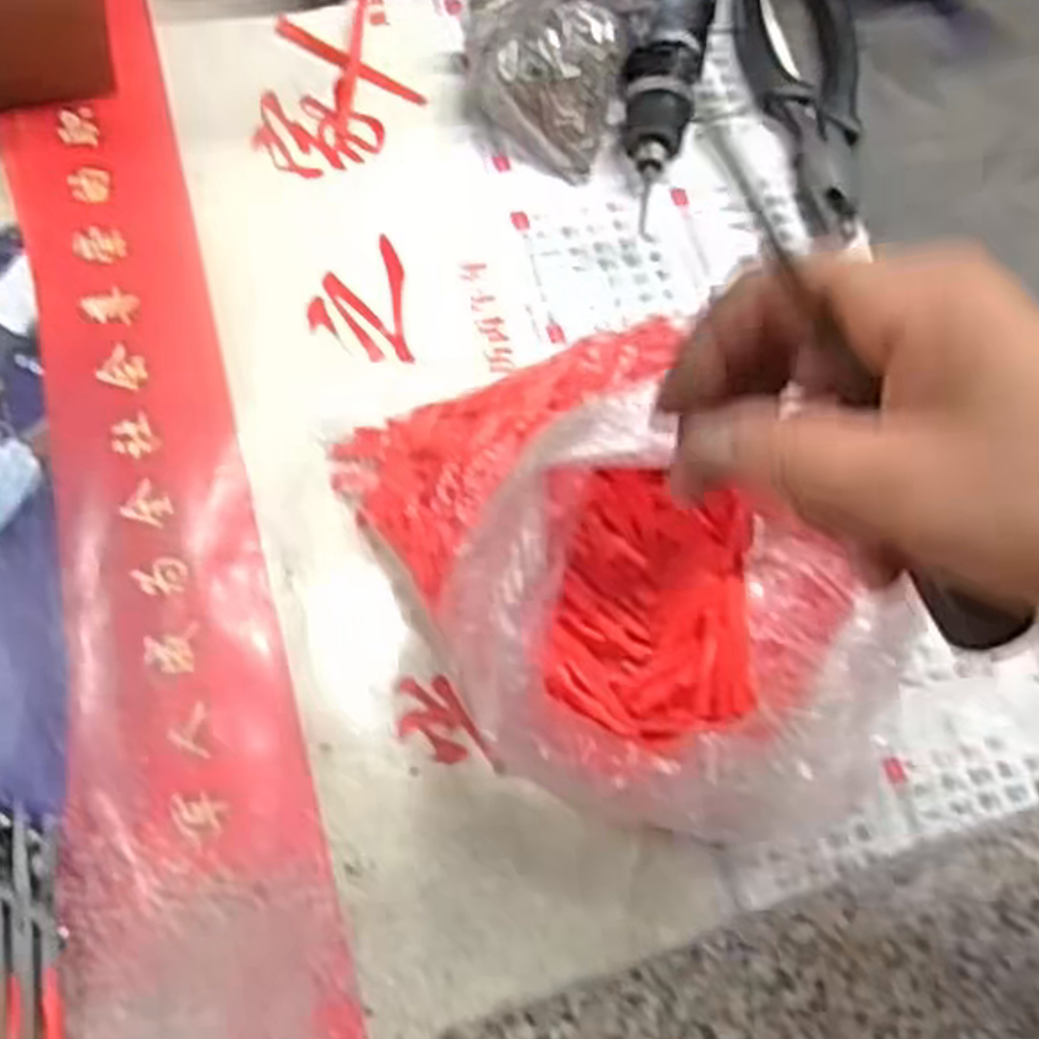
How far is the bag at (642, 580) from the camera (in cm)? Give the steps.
Opposite edges: (524, 366), (786, 834)
Physical span ≈ 17.3 cm
Apparent span = √((786 - 524)² + (834 - 366)²) = 536 px
Focal length ≈ 1190 px
Distance from the camera = focal length · physical span / apparent span = 1190 · 17.3 / 536 = 38.4 cm
